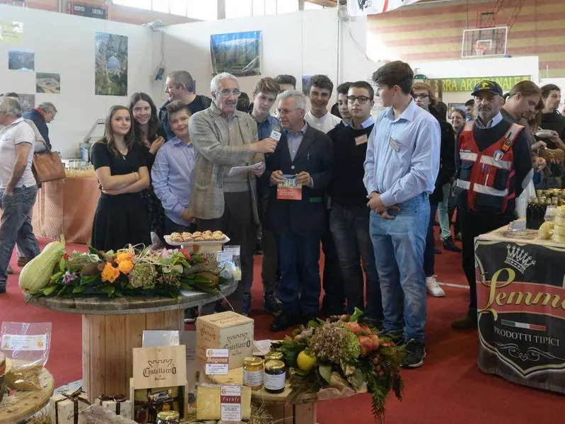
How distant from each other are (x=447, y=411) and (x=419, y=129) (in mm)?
1376

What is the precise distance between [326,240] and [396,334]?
89 cm

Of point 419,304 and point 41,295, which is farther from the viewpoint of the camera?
point 419,304

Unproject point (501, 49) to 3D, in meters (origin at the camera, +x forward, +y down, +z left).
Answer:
(14.00, -3.57, -4.79)

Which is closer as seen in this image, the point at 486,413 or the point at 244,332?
the point at 244,332

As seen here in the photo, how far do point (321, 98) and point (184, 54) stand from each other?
17.8 ft

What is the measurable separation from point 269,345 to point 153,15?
508 inches

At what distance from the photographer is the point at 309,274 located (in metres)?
3.99

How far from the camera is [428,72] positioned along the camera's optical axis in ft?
36.1

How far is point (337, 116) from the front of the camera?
510 cm

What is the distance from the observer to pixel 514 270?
10.4 feet

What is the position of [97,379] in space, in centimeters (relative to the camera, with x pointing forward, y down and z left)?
(256, 68, 75)

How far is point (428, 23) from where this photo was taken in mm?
16868

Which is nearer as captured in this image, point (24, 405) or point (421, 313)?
point (24, 405)

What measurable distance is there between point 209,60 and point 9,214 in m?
4.78

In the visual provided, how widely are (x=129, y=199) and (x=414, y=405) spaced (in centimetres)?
200

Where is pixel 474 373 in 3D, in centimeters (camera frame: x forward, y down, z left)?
(336, 85, -101)

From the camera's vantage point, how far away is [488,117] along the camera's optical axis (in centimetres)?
372

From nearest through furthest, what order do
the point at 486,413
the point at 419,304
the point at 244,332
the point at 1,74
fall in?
1. the point at 244,332
2. the point at 486,413
3. the point at 419,304
4. the point at 1,74

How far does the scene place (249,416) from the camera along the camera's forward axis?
6.97 ft

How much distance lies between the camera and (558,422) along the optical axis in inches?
109

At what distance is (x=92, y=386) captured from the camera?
8.46ft

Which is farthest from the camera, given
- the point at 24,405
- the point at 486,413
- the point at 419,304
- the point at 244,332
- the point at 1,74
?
the point at 1,74
